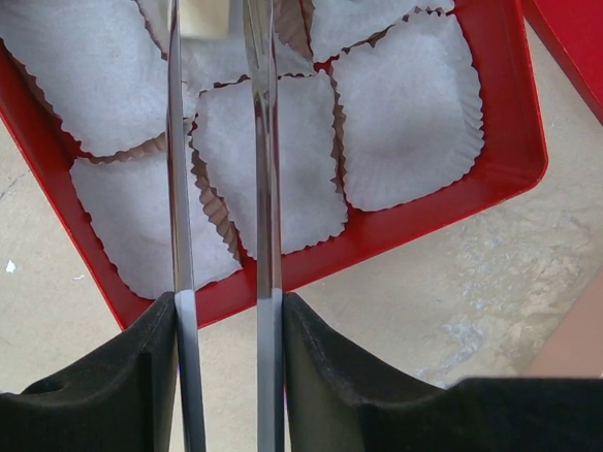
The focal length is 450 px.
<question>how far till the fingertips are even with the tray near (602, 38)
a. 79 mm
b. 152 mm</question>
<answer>b</answer>
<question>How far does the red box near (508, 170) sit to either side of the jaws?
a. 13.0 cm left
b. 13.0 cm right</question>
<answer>b</answer>
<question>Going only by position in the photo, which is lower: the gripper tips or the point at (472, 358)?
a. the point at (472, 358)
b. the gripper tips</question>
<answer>a</answer>
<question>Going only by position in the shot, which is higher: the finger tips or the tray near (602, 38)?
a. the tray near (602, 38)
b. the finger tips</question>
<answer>a</answer>
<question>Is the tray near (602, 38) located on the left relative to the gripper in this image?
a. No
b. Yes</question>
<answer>a</answer>
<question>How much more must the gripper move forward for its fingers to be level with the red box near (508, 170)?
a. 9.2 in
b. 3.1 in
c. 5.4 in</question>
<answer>b</answer>
